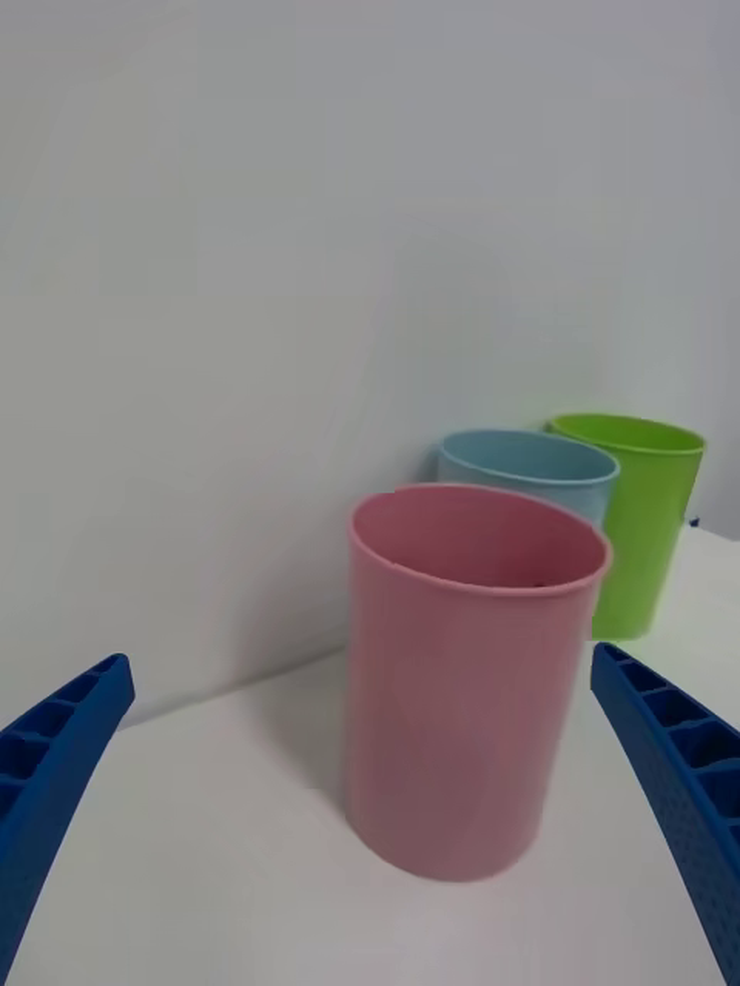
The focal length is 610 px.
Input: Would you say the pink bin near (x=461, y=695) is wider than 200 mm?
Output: No.
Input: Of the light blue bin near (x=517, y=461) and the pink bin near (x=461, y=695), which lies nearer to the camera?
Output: Of the light blue bin near (x=517, y=461) and the pink bin near (x=461, y=695), the shallower in depth is the pink bin.
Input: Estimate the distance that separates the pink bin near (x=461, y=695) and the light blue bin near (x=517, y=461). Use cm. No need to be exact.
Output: Straight-line distance, the pink bin near (x=461, y=695) to the light blue bin near (x=517, y=461): 35 cm.
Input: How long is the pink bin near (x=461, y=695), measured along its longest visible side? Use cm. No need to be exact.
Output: In the real world, the longest dimension of the pink bin near (x=461, y=695) is about 27 cm.
